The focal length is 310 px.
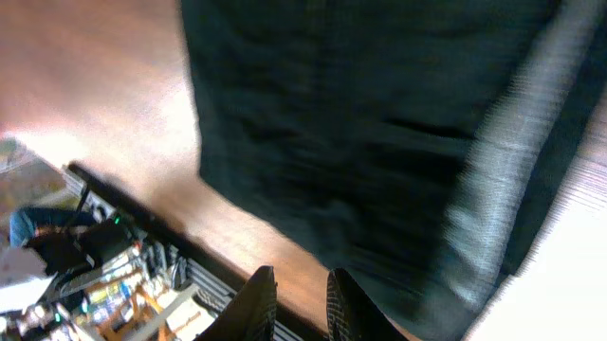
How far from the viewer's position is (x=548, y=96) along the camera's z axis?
0.169m

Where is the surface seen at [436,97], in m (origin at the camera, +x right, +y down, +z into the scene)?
(0.089, -0.047, 0.200)

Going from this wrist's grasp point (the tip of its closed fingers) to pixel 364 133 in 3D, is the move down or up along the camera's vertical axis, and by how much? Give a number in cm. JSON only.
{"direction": "up", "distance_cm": 6.3}

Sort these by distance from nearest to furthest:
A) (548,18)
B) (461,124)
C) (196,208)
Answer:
(548,18)
(461,124)
(196,208)

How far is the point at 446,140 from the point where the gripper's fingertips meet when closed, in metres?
0.160

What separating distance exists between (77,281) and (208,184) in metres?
0.247

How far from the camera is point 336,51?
22.2 cm

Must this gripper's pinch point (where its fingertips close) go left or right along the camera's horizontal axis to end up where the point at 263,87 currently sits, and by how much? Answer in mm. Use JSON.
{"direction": "left", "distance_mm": 33}

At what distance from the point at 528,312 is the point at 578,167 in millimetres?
121

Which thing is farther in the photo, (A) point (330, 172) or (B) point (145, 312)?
(B) point (145, 312)

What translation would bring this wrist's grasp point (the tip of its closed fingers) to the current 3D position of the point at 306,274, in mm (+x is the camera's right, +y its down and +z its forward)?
(7, 86, 258)

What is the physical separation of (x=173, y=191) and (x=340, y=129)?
0.956 ft

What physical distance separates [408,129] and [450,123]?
0.090ft

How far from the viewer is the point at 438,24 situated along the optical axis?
0.182 m

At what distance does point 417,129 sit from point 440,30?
6.4 cm

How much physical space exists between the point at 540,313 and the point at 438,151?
144mm

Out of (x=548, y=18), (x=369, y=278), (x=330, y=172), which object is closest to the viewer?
(x=548, y=18)

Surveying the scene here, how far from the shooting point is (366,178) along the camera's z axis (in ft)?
0.836

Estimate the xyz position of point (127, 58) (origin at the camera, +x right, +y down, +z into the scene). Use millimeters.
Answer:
(-204, -131, 360)

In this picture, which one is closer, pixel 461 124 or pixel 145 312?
pixel 461 124

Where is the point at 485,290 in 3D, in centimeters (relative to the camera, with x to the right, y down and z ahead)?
(14.4, 9.4, 23.8)

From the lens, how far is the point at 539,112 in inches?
6.85

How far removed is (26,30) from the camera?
465 millimetres

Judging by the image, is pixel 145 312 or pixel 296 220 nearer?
pixel 296 220

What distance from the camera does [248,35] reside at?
258mm

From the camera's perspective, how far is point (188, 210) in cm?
43.6

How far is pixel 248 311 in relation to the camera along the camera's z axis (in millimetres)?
66
